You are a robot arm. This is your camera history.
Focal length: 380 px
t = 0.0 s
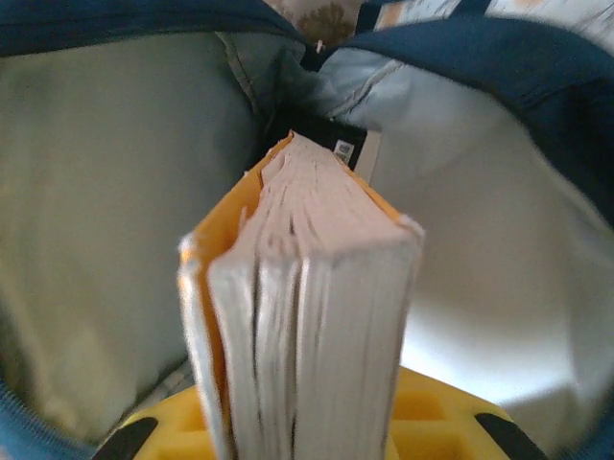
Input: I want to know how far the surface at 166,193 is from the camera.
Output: 241mm
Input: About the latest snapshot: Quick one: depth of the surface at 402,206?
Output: 300mm
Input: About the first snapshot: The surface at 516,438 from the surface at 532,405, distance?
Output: 170mm
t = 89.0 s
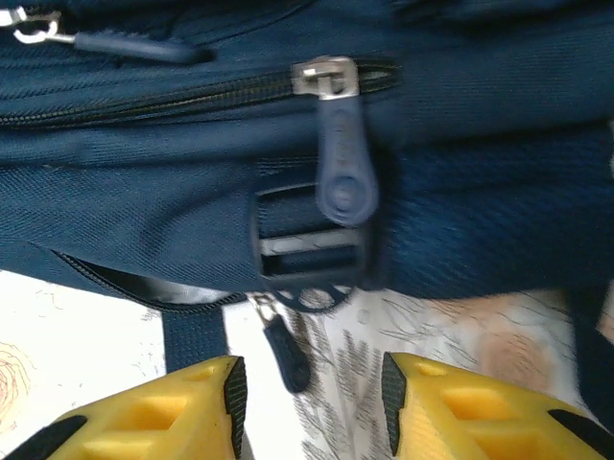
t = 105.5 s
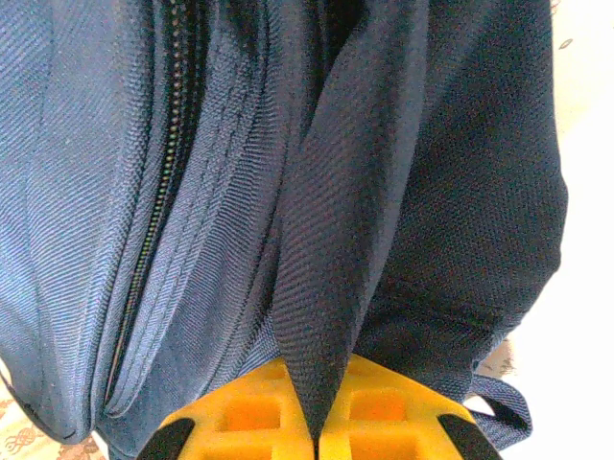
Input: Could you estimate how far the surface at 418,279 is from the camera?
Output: 107mm
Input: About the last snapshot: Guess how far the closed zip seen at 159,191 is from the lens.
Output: 95mm
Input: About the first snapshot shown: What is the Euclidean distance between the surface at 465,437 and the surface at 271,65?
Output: 320mm
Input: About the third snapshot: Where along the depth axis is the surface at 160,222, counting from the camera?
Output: 100mm
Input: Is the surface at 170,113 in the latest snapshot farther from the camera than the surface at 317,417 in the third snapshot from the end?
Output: Yes
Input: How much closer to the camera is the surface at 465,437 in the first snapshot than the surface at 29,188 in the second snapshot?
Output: 43mm
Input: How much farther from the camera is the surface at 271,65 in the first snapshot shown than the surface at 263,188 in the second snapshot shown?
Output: 220mm
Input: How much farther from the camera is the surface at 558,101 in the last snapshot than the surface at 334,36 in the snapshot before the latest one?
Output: 21mm
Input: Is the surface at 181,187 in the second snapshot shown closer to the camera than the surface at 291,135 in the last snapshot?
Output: No
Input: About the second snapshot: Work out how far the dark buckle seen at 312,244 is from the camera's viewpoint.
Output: 98mm
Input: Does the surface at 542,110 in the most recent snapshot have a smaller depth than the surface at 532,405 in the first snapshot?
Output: Yes
